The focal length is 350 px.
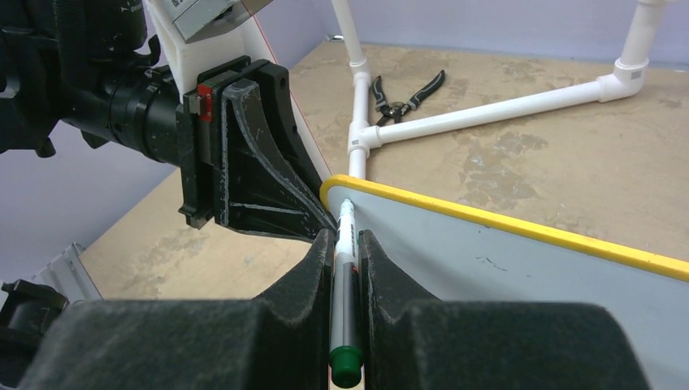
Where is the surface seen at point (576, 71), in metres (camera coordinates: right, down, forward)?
(0.334, -0.190, 0.518)

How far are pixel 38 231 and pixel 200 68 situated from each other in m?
0.646

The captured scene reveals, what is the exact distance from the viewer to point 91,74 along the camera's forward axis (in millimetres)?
207

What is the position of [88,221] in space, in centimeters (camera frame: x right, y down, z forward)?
(-49.8, 4.0, 66.0)

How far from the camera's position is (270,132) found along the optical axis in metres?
0.212

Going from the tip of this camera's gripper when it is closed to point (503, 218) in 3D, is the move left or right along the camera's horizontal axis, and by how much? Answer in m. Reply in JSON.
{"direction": "right", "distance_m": 0.072}

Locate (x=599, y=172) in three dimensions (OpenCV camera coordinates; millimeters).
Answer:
(284, -32, 400)

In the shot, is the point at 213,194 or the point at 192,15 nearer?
the point at 192,15

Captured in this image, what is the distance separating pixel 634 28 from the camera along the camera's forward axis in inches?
15.41

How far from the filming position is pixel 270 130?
22.6 centimetres

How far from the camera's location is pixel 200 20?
0.160m

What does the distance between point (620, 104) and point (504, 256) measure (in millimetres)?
421

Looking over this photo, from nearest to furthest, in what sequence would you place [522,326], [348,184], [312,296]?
[522,326] → [312,296] → [348,184]

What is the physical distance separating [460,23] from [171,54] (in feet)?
2.015

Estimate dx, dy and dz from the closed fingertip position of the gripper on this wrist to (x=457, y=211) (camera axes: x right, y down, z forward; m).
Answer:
(0.054, -0.021, 0.023)

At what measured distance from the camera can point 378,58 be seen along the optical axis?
2.412ft

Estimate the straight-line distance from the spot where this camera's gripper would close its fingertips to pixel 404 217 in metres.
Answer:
0.063

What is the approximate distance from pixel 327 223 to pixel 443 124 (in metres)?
0.336

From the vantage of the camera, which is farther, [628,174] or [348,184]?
[628,174]

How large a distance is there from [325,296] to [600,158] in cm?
43.8

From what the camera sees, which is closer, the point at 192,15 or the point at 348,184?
the point at 192,15

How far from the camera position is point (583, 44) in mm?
542

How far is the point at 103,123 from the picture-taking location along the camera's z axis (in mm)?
219

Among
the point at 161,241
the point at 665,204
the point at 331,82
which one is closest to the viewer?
the point at 665,204

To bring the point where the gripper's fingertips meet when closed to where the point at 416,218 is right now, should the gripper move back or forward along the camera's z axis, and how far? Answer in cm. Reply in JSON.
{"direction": "forward", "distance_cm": 4.6}

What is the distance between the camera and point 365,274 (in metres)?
0.116

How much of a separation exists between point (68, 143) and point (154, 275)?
0.285 meters
